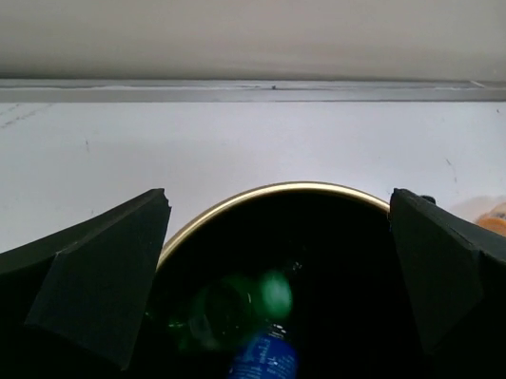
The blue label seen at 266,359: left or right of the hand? left
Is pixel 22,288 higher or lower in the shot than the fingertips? lower
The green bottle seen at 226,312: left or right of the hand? left
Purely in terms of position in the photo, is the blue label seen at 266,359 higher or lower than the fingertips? lower
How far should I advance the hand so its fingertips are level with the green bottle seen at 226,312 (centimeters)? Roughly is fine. 2
